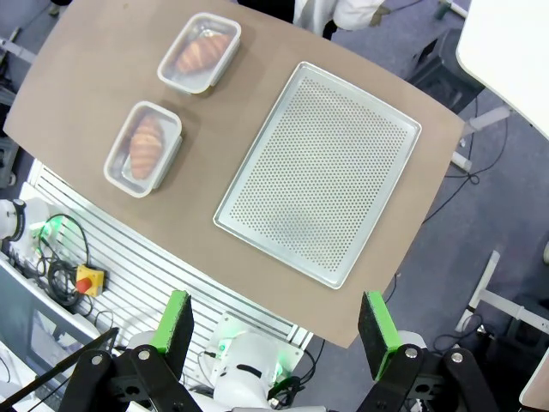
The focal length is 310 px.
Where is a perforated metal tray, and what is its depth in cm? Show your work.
Position in the image: (305, 199)
Endpoints: (256, 139), (382, 208)
Size in pixels = sqrt((382 - 256)^2 + (208 - 139)^2) = 144 px
Physical size: about 30.5 cm
Distance from the camera = focal length * physical size / size in pixels = 310 * 30.5 / 144 = 65.7 cm
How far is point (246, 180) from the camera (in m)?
0.65
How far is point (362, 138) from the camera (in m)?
0.64
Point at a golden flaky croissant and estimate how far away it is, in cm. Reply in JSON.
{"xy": [146, 145], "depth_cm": 62.7}
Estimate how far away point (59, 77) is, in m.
0.67
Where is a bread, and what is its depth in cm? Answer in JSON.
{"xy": [202, 53], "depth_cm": 65.0}
